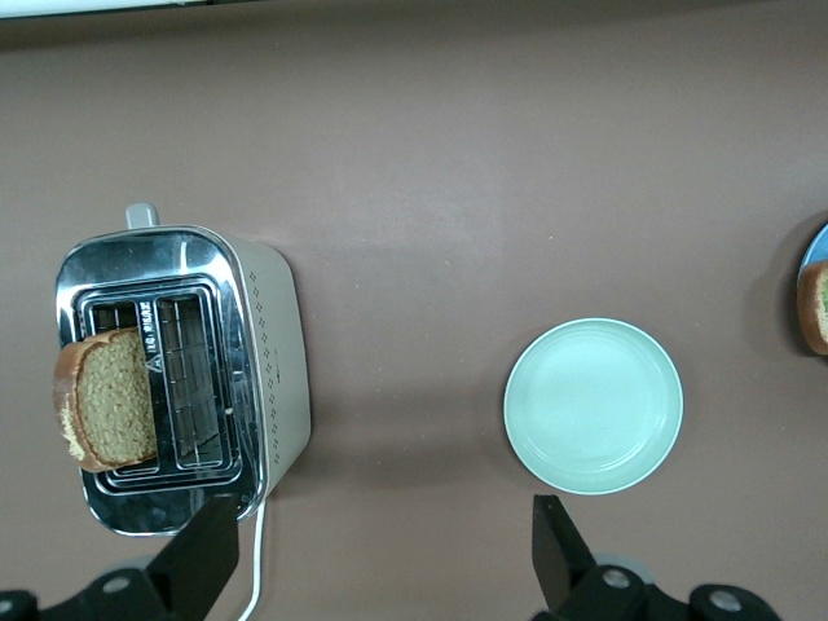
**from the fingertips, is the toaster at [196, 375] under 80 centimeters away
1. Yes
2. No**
1

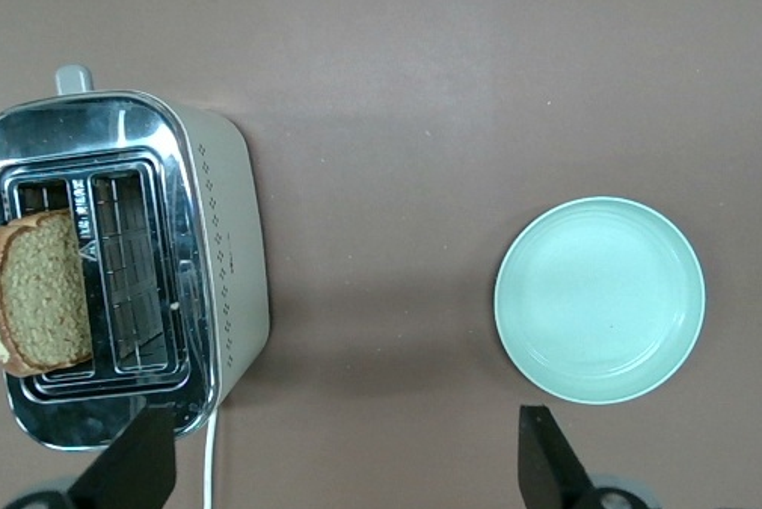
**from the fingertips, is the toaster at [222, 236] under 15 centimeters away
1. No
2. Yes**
1

